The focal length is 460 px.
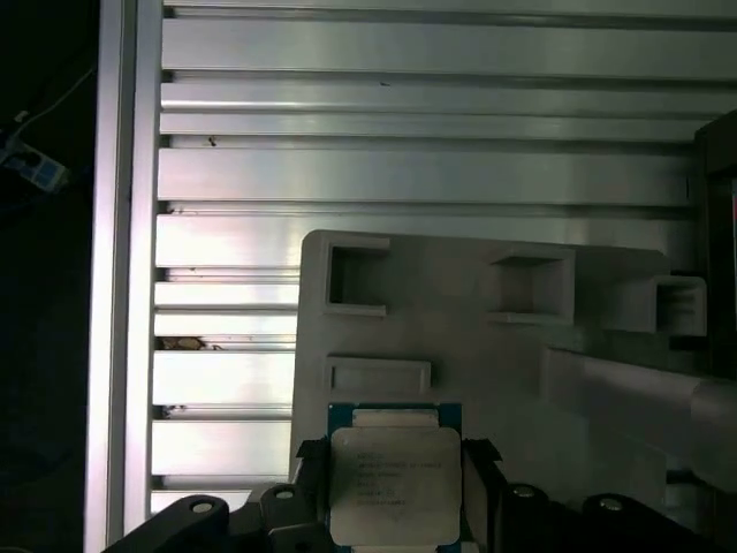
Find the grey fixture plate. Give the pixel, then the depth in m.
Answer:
(483, 346), 0.262 m

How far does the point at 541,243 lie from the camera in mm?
271

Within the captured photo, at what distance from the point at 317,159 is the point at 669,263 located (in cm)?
21.9

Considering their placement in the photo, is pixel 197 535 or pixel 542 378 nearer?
pixel 197 535

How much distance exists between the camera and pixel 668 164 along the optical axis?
277mm

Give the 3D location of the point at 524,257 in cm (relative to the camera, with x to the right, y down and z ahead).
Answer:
(8.0, -1.3, 23.3)

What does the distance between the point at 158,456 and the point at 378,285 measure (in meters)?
0.161

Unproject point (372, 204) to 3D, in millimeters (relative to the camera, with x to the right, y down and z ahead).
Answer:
(2, -46, 271)

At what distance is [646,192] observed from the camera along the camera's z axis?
276 millimetres

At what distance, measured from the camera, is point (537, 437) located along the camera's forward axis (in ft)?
0.856

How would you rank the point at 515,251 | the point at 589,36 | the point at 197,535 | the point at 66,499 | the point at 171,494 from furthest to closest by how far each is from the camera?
the point at 66,499, the point at 589,36, the point at 171,494, the point at 515,251, the point at 197,535

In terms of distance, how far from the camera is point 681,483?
0.267 meters

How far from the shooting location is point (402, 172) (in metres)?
0.272

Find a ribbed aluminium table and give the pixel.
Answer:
(413,172)

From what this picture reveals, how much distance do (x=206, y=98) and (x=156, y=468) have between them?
21.9 cm

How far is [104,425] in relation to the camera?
0.850 feet

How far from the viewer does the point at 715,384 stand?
0.135 metres

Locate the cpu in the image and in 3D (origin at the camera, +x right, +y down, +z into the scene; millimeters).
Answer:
[394, 478], at (8, 62, 143)

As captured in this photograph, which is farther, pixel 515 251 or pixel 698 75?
pixel 698 75

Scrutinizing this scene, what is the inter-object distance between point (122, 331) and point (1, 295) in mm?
1063
